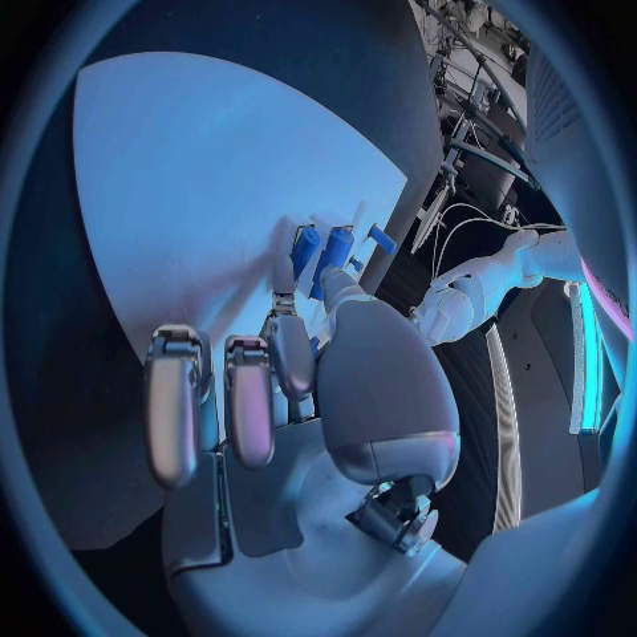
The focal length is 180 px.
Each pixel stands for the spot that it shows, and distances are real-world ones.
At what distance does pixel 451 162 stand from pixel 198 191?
1437 millimetres

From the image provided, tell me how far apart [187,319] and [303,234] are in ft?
0.294

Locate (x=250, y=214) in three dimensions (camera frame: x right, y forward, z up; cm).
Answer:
(-3.7, 9.5, 4.9)

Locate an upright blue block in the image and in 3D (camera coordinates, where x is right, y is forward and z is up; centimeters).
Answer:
[335, 251], at (1.8, 14.7, 4.5)

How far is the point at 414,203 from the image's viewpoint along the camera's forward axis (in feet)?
1.416

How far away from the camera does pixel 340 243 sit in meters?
0.143

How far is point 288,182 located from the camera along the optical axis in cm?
10.1

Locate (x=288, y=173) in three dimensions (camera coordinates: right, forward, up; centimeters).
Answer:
(-1.5, 9.7, 7.2)

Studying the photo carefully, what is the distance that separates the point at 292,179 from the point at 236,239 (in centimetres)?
4.7

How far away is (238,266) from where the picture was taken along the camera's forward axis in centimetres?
11.0

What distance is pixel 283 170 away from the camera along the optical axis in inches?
3.65

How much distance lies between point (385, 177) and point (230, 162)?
202 mm

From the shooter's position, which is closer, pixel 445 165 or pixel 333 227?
pixel 333 227

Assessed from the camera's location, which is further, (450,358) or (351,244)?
(450,358)

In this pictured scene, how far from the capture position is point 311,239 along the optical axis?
0.388ft

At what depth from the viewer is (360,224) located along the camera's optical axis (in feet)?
0.701

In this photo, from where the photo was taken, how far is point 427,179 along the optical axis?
0.402 metres
